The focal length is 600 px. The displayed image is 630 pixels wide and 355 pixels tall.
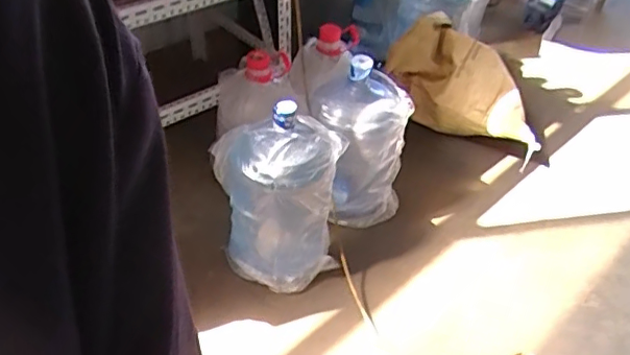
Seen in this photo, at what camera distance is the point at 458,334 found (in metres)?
1.49

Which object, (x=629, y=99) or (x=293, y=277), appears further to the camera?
(x=629, y=99)

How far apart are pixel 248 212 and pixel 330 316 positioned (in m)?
0.33

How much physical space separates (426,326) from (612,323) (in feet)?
1.53

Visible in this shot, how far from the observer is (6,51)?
0.16 meters

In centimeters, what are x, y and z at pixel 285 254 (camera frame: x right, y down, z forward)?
(-7.5, 19.3, 150.3)

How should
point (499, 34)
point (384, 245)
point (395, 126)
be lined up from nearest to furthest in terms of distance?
1. point (395, 126)
2. point (384, 245)
3. point (499, 34)

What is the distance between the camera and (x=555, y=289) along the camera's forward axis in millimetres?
1527

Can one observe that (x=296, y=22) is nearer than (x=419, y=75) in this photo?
Yes

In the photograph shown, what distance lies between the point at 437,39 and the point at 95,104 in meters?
1.79

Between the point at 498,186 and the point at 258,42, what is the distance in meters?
0.88

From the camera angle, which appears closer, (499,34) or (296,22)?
(296,22)

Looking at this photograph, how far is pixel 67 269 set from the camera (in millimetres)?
173

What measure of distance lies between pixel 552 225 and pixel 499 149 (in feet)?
0.90

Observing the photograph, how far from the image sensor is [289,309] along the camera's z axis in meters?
1.51

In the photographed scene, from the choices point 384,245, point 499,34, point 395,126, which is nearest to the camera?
point 395,126

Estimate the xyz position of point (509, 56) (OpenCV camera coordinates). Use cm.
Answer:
(68.0, -42.1, 209.0)

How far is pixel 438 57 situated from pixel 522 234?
0.59 meters

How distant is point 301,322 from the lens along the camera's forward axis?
148.8cm

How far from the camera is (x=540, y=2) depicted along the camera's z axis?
7.161 ft

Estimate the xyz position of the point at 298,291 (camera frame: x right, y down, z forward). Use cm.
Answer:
(-4.2, 29.7, 155.7)

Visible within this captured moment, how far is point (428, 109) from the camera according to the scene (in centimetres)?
189.5

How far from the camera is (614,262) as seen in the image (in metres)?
1.63
